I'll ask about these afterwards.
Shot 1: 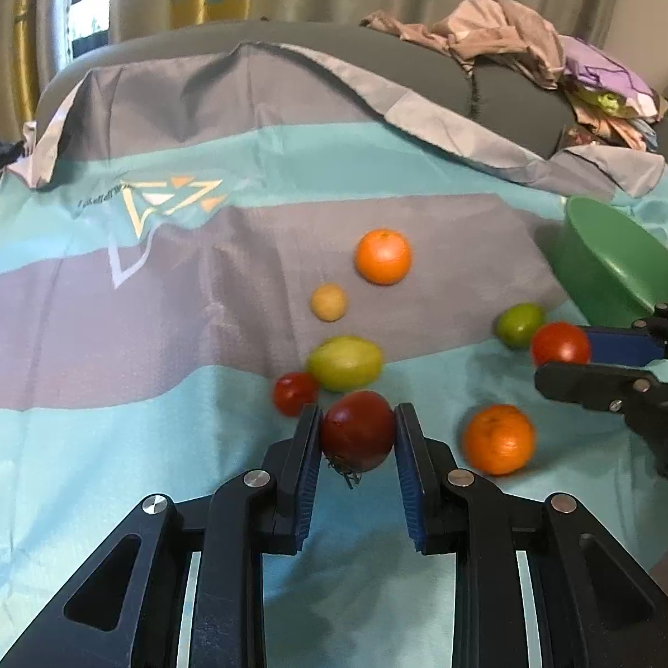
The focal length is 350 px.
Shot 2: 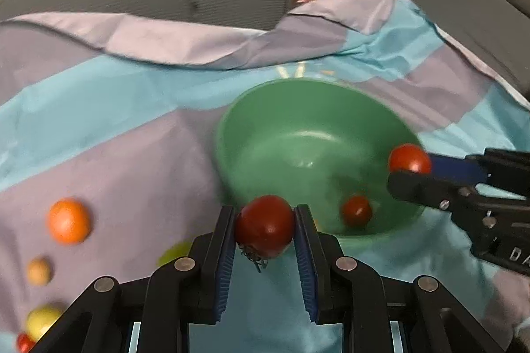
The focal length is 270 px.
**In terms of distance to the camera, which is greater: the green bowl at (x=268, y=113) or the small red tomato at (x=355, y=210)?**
The green bowl.

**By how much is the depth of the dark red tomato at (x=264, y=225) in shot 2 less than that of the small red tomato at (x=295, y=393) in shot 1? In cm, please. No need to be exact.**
8 cm.

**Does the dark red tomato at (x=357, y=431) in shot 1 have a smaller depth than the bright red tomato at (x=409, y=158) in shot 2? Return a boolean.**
True

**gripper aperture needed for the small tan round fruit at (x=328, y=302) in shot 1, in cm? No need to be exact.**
~3 cm.

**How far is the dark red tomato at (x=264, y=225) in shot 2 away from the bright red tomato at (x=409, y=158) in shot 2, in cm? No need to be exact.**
~10 cm.

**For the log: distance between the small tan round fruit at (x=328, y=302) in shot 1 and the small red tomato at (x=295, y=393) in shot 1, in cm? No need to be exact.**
~8 cm.

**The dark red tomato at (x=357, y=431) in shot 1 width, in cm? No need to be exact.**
~3 cm.

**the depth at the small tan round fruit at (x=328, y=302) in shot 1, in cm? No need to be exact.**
~24 cm.

